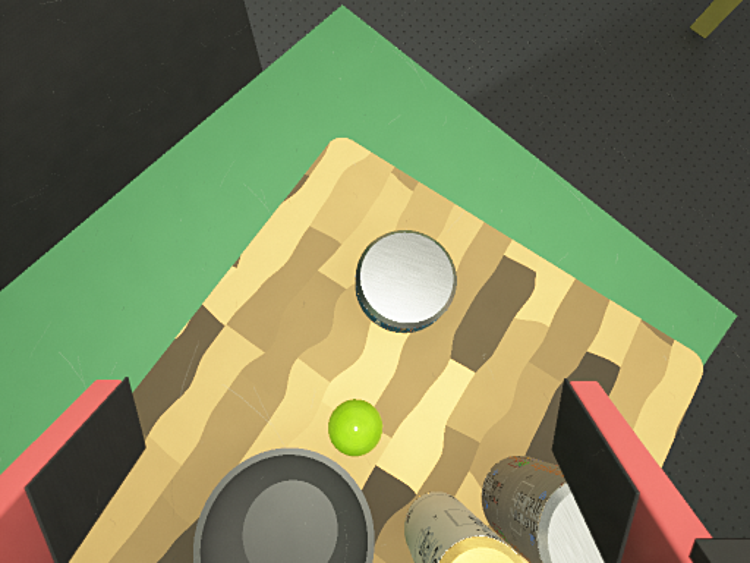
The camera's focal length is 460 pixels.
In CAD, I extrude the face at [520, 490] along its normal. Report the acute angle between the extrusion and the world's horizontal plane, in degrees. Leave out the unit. 0
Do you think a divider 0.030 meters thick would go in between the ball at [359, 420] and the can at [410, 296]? yes
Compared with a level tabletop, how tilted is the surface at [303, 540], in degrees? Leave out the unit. 0
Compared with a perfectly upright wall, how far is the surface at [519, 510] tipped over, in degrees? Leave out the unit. 0
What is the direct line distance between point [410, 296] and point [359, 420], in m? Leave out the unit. 0.104
